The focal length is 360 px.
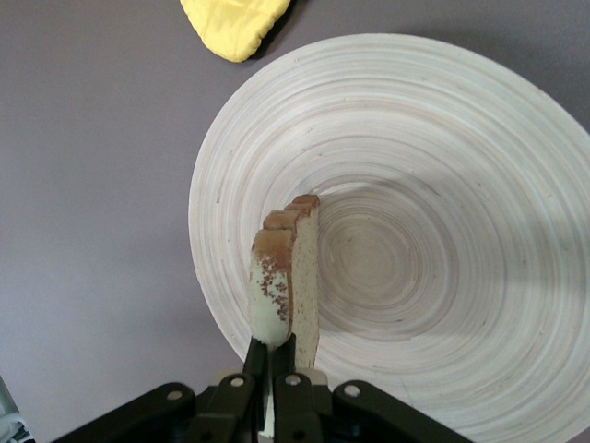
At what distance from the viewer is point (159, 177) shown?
0.378 metres

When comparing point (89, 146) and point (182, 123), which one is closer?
point (182, 123)

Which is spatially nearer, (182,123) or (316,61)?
(316,61)

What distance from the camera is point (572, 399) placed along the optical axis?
0.653ft

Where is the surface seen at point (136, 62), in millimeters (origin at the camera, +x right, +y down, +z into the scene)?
(-155, -155, 342)

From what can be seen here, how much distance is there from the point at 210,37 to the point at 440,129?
0.181 m

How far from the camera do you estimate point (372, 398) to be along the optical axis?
10.6cm

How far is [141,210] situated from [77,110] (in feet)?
0.463

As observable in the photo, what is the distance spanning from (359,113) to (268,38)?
0.101m

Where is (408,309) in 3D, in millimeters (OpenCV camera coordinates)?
(79, 62, 253)

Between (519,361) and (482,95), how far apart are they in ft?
0.522

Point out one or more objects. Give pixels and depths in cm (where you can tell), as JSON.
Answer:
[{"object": "round pale grooved plate", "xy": [461, 230], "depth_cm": 21.8}, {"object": "toast", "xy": [296, 277]}]

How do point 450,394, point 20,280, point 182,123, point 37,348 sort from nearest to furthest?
point 450,394 < point 182,123 < point 20,280 < point 37,348

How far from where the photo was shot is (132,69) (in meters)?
0.348

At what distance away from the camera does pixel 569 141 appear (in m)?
0.164

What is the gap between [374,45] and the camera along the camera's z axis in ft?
0.624

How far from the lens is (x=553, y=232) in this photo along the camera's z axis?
0.183 metres

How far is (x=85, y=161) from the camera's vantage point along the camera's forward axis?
0.440 metres
